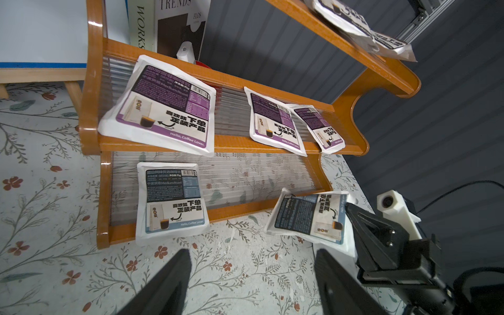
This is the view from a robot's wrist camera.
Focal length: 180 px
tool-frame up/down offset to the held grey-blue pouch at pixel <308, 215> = 3.6 inches down
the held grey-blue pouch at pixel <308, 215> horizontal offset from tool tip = 3.1 inches right
